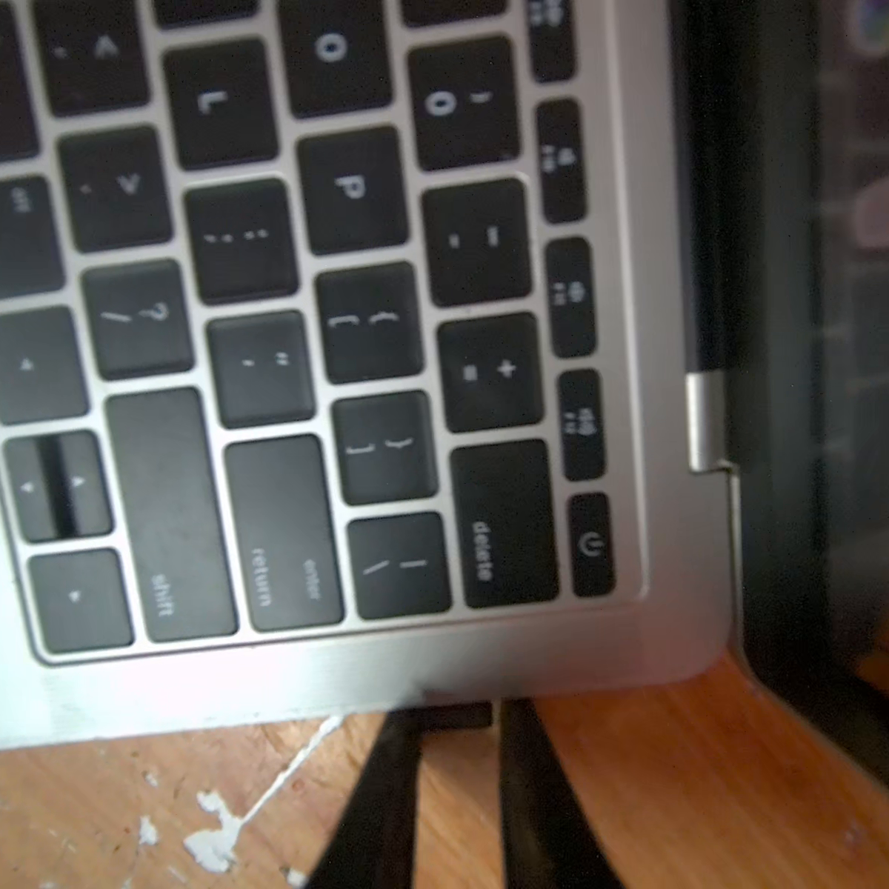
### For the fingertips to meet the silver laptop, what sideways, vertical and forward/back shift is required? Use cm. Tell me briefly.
Move 4 centimetres to the left, 6 centimetres up and 1 centimetre forward.

